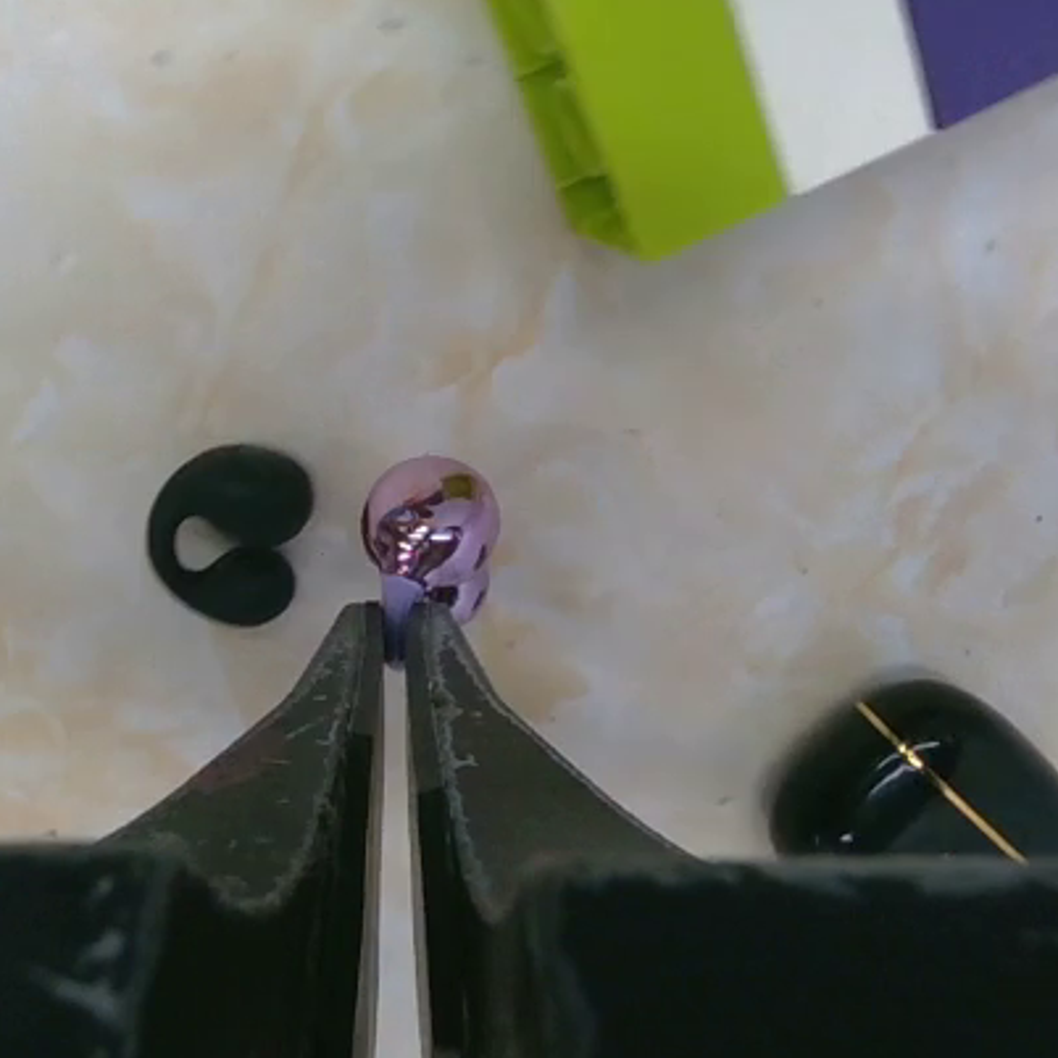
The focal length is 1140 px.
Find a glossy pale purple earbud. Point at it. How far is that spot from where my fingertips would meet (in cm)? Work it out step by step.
Where the fingertips would meet: pixel (399, 636), depth ≈ 14.9 cm
Glossy pale purple earbud: pixel (432, 509), depth ≈ 15.4 cm
Ahead = object depth - fingertip depth = 15.4 - 14.9 = 0.5 cm
Right of the fingertips ≈ 0.4 cm
Down from the fingertips ≈ -1.6 cm
Total distance = √(ahead² + right² + down²) = √(0.5² + 0.4² + (-1.6)²) = 1.7 cm
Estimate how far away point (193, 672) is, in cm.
17.5
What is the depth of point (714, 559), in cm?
18.4
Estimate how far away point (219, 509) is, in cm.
16.0
